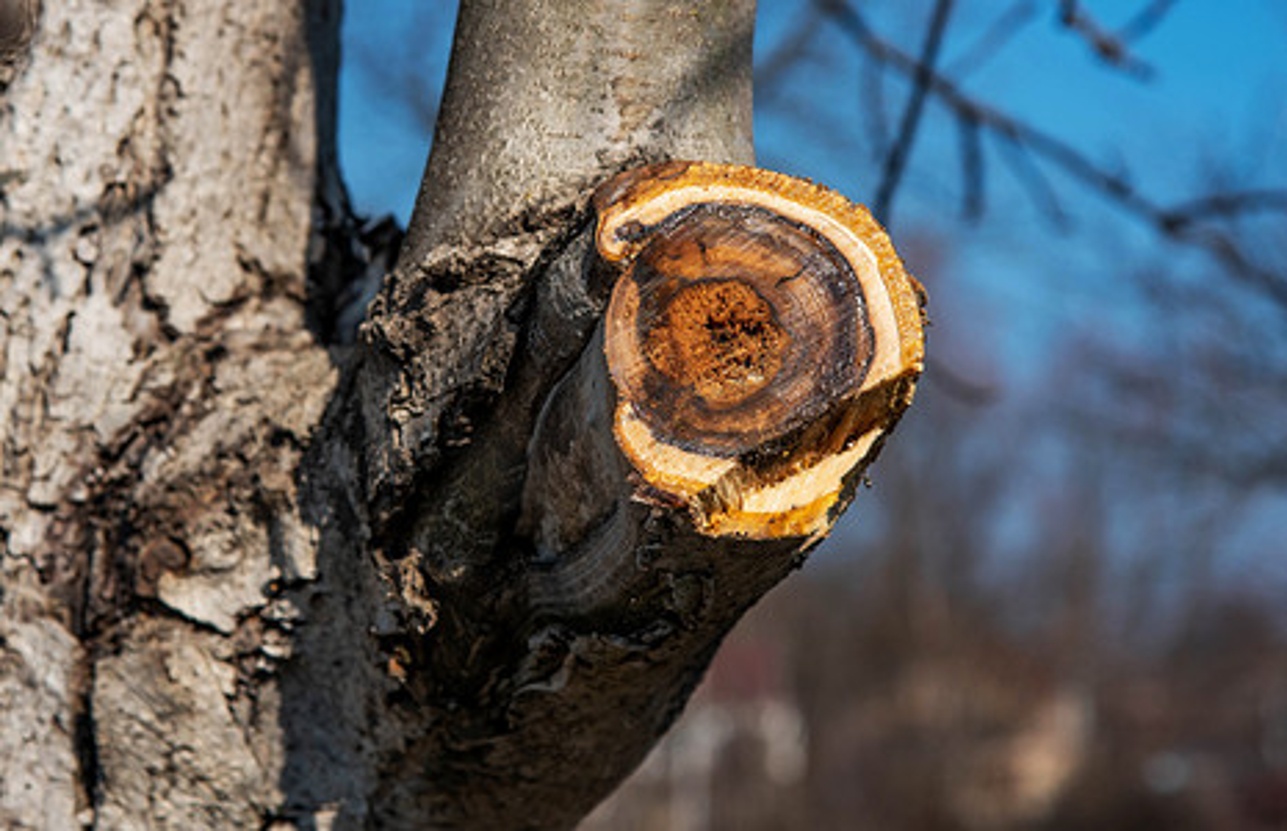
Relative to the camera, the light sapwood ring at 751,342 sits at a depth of 20.1 inches.
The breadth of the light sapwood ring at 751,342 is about 3.5 inches.
